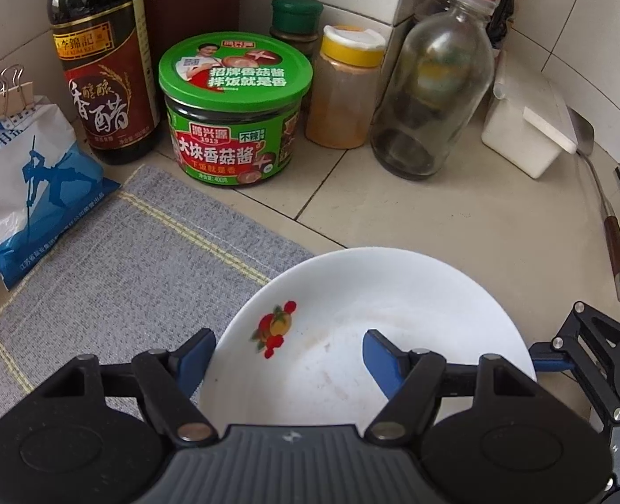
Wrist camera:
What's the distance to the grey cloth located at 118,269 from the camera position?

about 18.1 cm

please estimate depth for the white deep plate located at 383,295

about 17.6 cm

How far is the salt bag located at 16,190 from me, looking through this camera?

about 14.3 cm

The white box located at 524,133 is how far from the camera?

about 28.1 cm

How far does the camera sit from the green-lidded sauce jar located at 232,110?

about 17.0 cm

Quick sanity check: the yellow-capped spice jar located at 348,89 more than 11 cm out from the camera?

yes

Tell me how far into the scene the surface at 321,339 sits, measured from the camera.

about 17.3 cm

